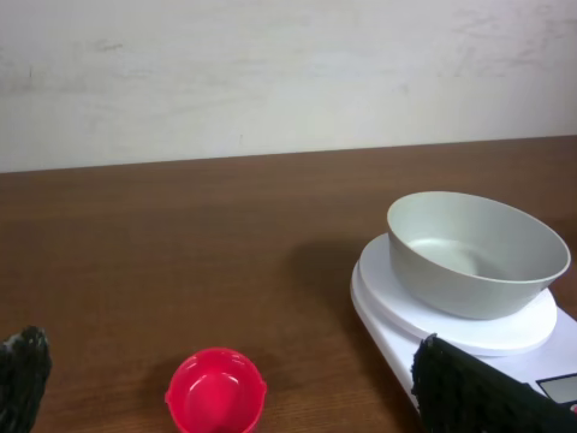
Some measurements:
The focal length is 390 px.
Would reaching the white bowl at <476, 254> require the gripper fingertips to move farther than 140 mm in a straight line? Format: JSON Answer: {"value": true}
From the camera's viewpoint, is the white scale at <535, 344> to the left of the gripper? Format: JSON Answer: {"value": false}
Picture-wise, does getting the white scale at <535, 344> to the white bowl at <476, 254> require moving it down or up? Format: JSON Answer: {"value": "up"}
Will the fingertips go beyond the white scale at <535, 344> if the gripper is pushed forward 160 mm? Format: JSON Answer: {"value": true}
